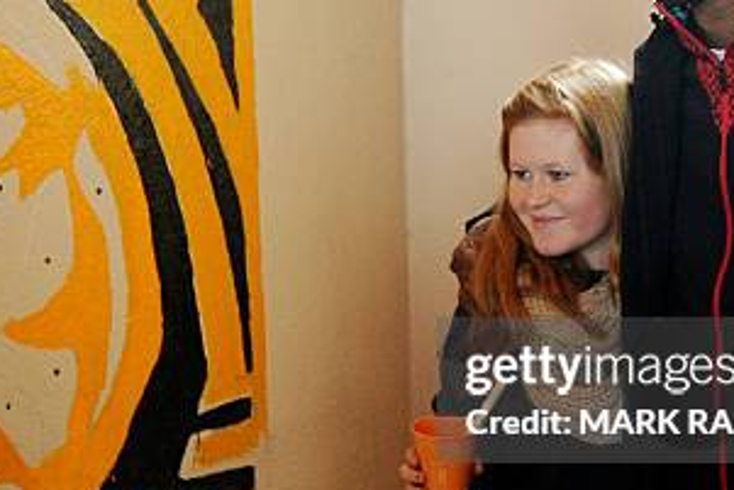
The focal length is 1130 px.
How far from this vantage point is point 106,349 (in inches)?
60.1

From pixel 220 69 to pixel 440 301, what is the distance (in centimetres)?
81

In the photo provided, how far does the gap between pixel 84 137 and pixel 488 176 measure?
1002 mm

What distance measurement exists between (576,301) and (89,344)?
2.26ft

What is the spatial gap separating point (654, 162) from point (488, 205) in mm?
717

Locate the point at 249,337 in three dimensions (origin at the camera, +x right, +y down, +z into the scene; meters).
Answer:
(-0.19, 0.15, 1.83)

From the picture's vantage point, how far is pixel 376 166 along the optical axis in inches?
87.3

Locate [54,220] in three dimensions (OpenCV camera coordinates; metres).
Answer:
(-0.40, -0.03, 1.43)

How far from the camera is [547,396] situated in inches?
65.5

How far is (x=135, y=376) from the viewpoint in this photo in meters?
1.58

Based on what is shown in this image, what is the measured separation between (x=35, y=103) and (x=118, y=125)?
0.15m

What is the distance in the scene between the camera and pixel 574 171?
160cm

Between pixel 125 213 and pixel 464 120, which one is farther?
pixel 464 120

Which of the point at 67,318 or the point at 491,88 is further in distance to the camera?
the point at 491,88

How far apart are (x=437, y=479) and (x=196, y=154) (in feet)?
1.95

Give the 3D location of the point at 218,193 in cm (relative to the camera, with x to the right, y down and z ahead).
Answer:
(-23, -8, 174)

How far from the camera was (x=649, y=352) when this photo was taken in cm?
160

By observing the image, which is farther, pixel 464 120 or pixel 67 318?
pixel 464 120

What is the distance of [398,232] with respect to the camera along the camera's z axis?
2306mm

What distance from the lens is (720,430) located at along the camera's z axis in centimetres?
156

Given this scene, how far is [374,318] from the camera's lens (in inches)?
87.6
